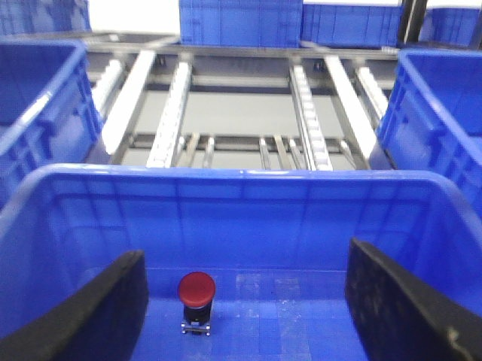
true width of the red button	4 cm.
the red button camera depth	38 cm.
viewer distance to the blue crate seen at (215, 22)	129 cm.
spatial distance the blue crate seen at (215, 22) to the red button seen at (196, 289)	112 cm.
